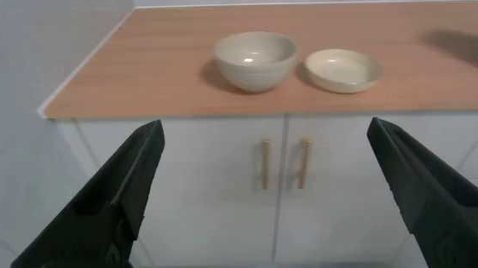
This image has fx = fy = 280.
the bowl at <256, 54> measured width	121 millimetres
